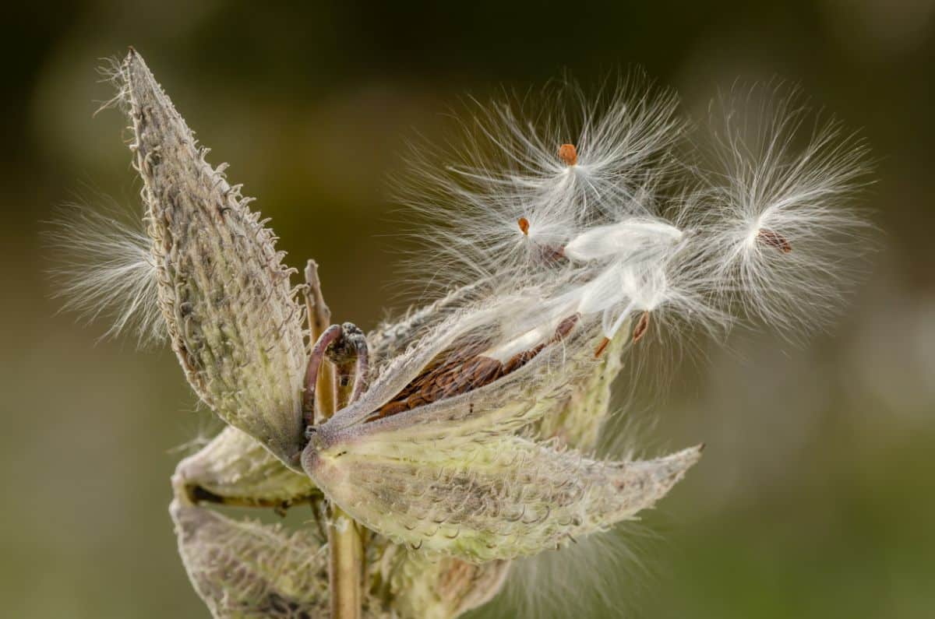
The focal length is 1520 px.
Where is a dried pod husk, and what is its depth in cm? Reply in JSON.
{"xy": [215, 275], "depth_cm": 30.4}
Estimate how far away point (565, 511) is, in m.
0.323
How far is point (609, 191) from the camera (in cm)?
35.6
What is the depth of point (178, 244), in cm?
30.2
